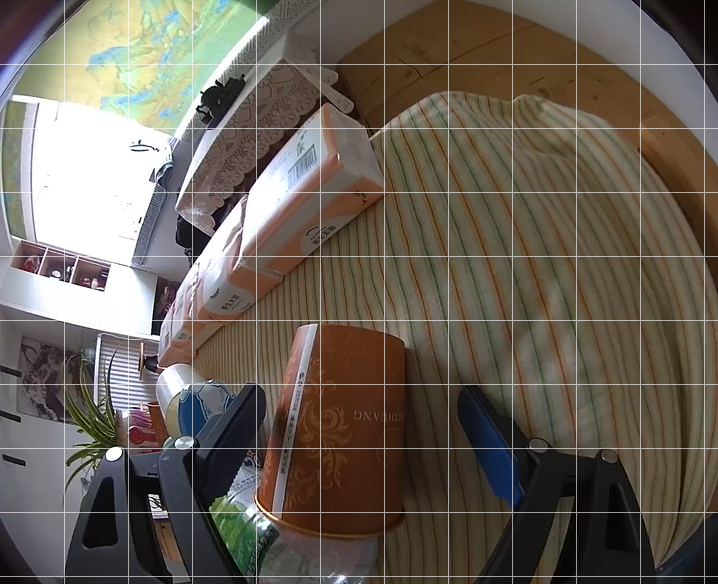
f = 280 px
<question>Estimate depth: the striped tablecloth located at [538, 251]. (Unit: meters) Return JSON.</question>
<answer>{"answer_m": 0.101}</answer>
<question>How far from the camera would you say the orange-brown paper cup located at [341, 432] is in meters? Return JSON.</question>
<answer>{"answer_m": 0.095}</answer>
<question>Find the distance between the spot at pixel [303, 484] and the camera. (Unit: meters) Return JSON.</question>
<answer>{"answer_m": 0.087}</answer>
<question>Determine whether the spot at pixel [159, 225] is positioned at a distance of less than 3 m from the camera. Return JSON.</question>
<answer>{"answer": true}</answer>
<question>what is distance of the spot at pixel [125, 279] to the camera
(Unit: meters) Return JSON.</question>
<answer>{"answer_m": 1.948}</answer>
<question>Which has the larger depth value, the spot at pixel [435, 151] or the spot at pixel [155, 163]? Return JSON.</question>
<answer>{"answer": "spot at pixel [155, 163]"}</answer>
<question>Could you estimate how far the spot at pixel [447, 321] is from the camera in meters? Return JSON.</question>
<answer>{"answer_m": 0.126}</answer>
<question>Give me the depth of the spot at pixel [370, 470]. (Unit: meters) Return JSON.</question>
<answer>{"answer_m": 0.092}</answer>
